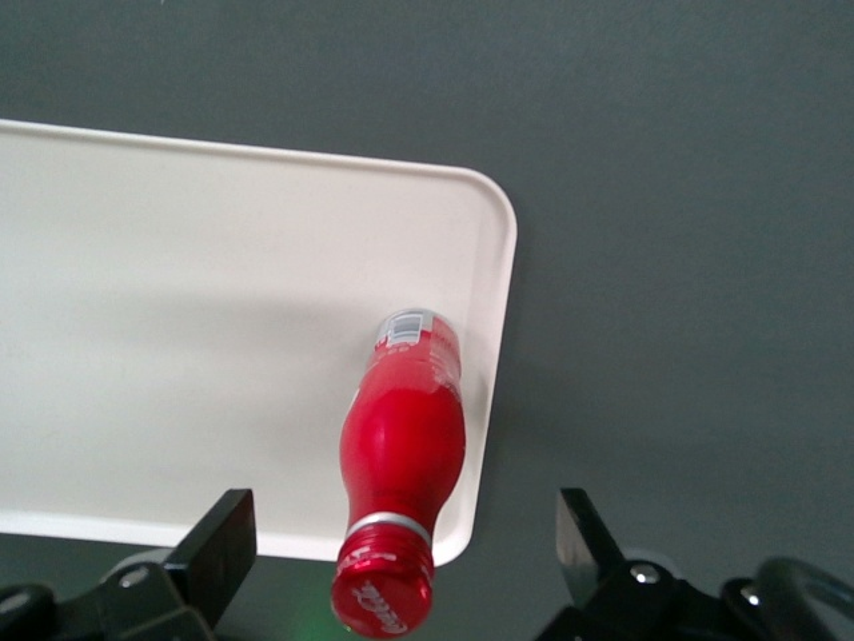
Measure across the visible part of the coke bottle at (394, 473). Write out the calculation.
Physical span ~ 4.1 cm
Edge pixels: (341, 470), (458, 477)
Span in pixels = sqrt((458 - 341)**2 + (477 - 470)**2) = 117 px
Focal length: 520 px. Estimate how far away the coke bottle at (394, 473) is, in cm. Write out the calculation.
Distance from the camera = focal length * physical span / span in pixels = 520 * 4.1 / 117 = 18.2 cm
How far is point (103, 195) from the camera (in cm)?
27.7
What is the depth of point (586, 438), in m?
0.327
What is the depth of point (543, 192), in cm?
28.1
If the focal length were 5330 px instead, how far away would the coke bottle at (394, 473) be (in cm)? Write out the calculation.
Distance from the camera = focal length * physical span / span in pixels = 5330 * 4.1 / 117 = 186.8 cm
